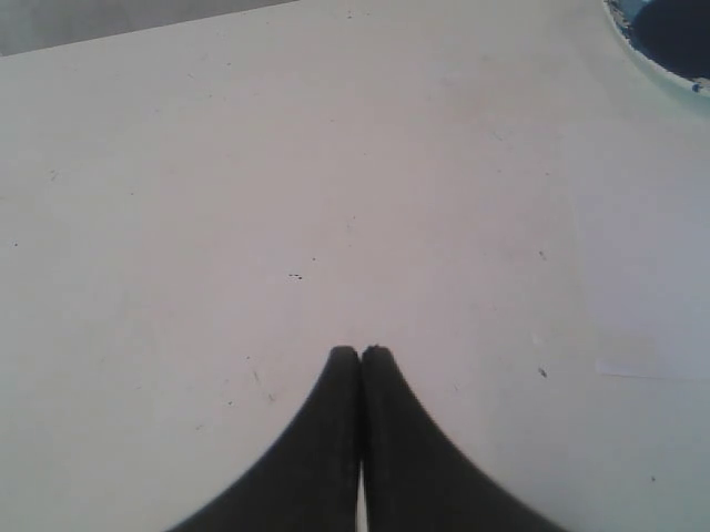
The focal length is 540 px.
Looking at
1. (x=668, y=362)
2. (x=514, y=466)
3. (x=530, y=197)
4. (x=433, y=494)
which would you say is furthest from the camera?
(x=530, y=197)

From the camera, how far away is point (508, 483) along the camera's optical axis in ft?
0.742

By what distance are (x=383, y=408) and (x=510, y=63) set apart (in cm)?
44.2

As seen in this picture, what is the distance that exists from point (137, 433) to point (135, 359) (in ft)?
0.153

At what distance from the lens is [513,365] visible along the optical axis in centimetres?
26.3

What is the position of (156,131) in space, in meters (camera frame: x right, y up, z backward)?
(-0.177, 0.099, -0.494)

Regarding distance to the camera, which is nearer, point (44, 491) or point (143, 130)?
point (44, 491)

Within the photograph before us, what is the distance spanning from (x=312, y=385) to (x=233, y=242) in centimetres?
13.0

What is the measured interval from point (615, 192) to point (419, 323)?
145 millimetres

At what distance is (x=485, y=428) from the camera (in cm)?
24.4

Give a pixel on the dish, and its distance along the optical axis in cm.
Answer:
[650,61], 40.6 cm

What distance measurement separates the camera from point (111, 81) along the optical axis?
0.593 metres

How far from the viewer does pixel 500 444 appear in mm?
237

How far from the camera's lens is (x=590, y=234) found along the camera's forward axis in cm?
30.6

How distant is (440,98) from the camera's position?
1.481 ft

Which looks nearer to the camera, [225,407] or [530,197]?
[225,407]

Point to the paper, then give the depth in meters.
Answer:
[667,309], 0.270 meters

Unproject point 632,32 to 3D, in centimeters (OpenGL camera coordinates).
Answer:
(22.4, 16.7, -44.2)

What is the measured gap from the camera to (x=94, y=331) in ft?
1.077
